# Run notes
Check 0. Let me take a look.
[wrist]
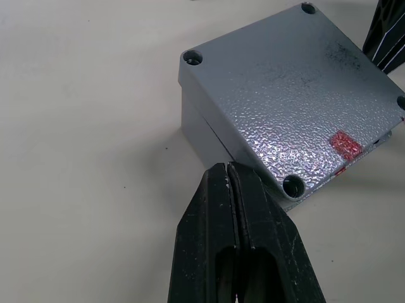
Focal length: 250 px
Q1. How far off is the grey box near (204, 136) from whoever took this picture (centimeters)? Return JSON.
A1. {"answer_cm": 11.3}

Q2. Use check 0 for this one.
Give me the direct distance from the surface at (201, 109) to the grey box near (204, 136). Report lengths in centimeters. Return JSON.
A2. {"answer_cm": 1.6}

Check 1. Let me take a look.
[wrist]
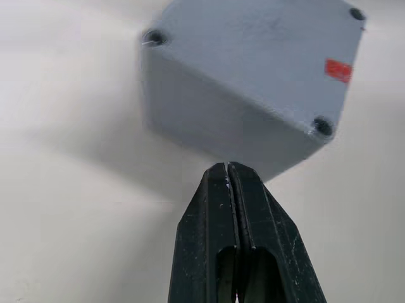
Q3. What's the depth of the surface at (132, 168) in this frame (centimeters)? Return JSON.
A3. {"answer_cm": 11.8}

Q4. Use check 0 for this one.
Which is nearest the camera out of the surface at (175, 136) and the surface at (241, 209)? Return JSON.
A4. {"answer": "surface at (241, 209)"}

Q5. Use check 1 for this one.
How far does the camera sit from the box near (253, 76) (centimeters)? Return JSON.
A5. {"answer_cm": 8.6}

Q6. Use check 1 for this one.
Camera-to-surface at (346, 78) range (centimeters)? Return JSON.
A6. {"answer_cm": 9.7}

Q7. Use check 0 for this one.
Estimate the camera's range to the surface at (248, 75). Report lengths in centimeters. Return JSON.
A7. {"answer_cm": 10.1}

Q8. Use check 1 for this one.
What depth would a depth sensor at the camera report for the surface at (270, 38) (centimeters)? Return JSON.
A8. {"answer_cm": 9.7}

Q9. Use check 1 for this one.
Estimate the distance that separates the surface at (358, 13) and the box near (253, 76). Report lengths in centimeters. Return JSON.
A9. {"answer_cm": 8.0}

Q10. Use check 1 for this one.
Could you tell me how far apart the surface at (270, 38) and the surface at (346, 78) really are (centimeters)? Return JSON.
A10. {"answer_cm": 3.4}

